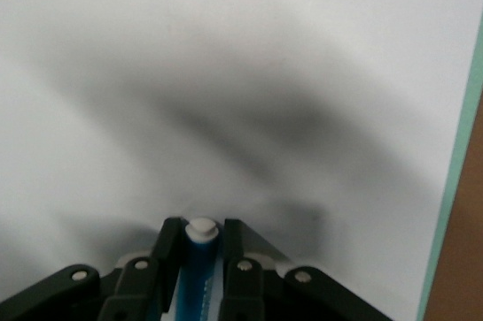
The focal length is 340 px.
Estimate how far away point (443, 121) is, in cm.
14.2
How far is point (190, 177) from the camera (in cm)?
15.6
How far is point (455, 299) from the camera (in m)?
0.16
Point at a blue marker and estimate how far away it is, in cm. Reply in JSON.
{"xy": [202, 233], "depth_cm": 14.9}
